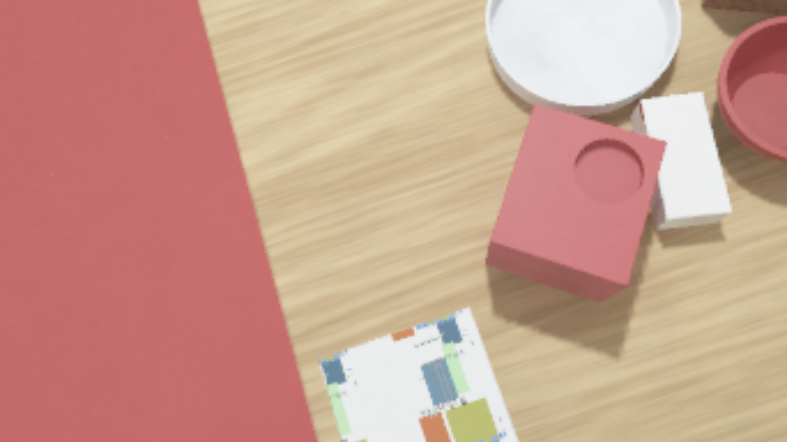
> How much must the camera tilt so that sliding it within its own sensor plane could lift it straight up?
75 deg
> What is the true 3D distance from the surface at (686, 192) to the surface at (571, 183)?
8.0 cm
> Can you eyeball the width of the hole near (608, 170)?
3.5 cm
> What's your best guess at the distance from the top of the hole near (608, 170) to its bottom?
0.7 cm
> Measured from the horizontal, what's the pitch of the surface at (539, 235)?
0 deg
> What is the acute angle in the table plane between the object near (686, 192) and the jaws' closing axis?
84 deg
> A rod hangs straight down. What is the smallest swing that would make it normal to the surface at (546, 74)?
0 deg
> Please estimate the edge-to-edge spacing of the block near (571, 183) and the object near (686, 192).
0.5 cm
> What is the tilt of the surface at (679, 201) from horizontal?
0 deg
